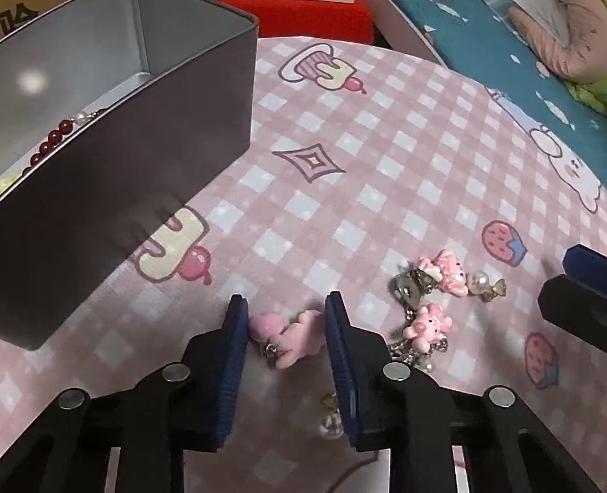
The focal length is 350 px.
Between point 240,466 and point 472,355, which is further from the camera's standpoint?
point 472,355

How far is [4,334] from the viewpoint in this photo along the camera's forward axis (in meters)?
0.083

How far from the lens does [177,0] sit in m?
0.116

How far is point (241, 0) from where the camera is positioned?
862 millimetres

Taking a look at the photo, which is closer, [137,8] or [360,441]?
[360,441]

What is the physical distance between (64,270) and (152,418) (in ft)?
0.218

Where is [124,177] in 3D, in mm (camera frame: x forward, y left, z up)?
(99, 57, 21)

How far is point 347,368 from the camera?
8.5 centimetres

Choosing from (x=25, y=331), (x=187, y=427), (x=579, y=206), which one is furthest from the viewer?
(x=579, y=206)

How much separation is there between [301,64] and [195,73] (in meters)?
0.125

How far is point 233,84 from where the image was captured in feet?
0.385

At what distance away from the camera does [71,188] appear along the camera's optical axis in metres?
0.081

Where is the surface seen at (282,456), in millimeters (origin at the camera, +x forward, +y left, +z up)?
(109, 6, -75)

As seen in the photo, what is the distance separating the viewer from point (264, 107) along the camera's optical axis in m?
0.177

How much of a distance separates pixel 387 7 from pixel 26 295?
1268mm

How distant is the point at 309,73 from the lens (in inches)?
7.73

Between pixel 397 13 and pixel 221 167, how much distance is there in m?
1.113
